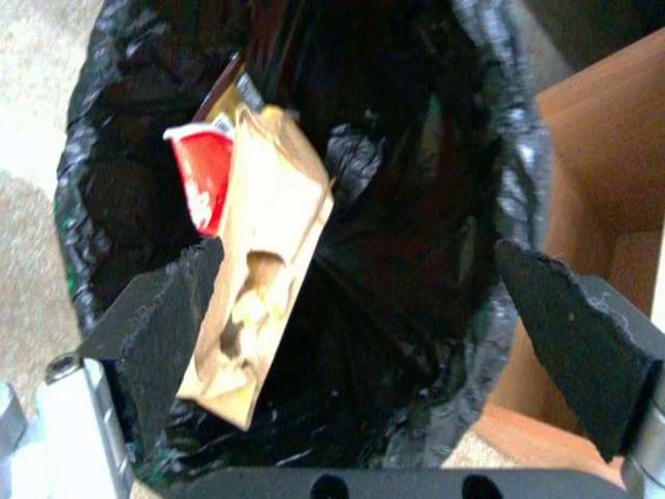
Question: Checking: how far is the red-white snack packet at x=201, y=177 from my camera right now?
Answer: 293 millimeters.

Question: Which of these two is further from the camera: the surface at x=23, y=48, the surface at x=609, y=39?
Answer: The surface at x=609, y=39.

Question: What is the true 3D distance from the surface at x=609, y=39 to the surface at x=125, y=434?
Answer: 1098 millimeters.

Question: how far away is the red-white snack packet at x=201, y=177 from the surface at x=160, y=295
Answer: 229 millimeters.

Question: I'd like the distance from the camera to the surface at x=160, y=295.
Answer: 83 millimeters.

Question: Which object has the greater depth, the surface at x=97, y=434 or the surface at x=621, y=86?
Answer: The surface at x=621, y=86.

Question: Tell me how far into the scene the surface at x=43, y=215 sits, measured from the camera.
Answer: 350 millimeters.

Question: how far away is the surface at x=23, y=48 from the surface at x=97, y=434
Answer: 448 millimeters.

